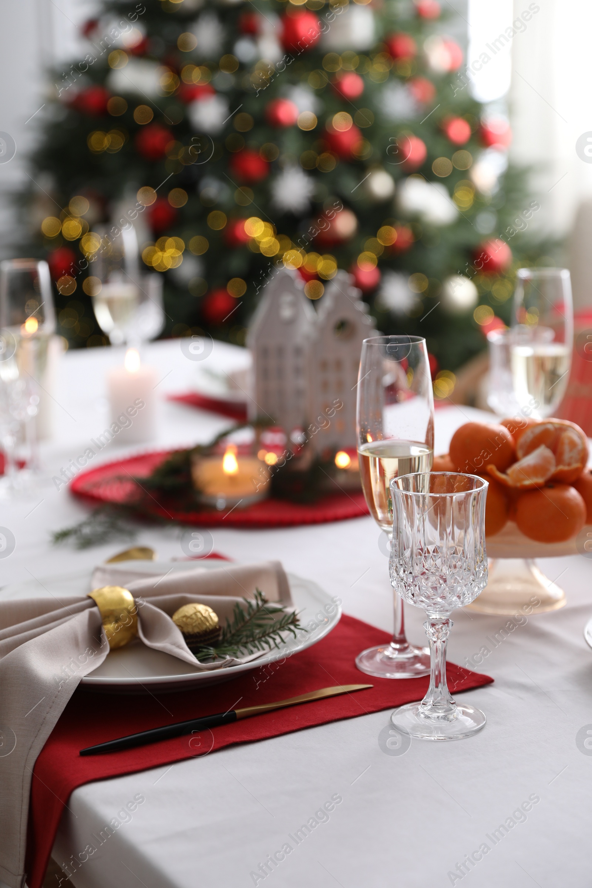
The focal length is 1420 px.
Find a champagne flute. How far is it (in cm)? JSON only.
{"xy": [393, 458], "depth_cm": 95.9}
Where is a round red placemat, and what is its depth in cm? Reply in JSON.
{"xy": [248, 517], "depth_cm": 125.7}
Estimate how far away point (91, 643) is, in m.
0.92
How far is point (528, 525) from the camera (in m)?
0.99
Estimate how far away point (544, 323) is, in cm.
129.5
